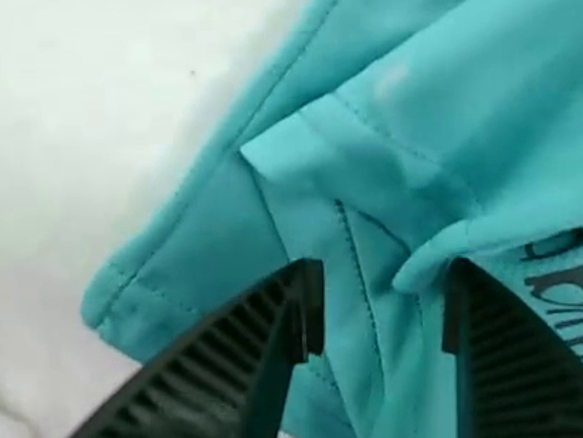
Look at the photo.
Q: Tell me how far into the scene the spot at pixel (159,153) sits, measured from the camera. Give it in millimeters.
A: The camera is 141 millimeters from the spot at pixel (159,153).
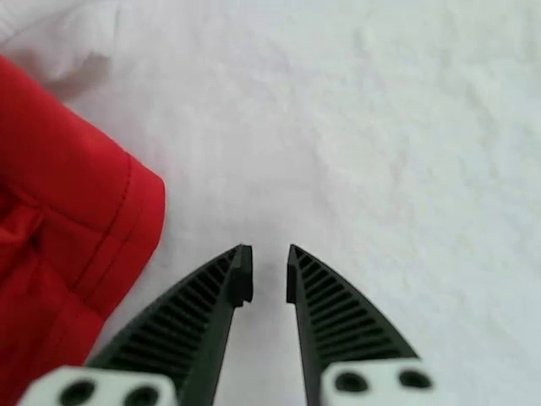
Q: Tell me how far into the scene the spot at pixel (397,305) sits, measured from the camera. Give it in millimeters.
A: The camera is 129 millimeters from the spot at pixel (397,305).
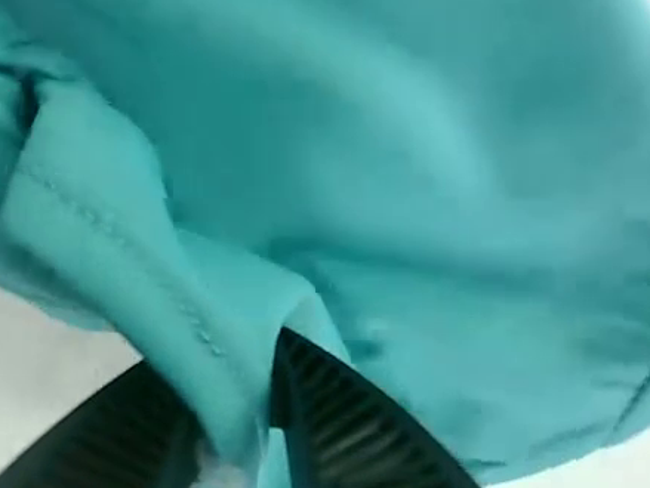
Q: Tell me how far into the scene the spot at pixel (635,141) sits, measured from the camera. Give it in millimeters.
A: The camera is 155 millimeters from the spot at pixel (635,141).
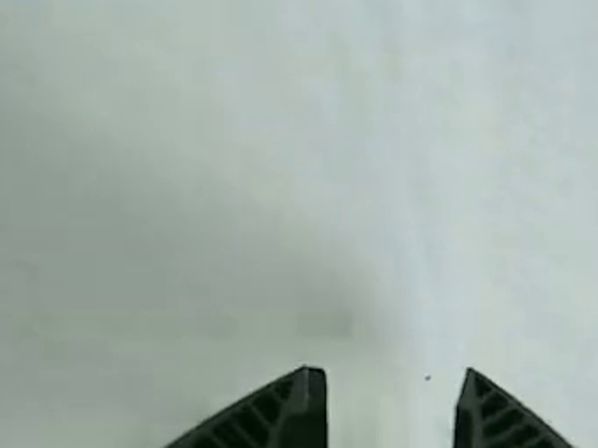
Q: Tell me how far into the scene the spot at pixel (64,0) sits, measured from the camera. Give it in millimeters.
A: The camera is 137 millimeters from the spot at pixel (64,0).
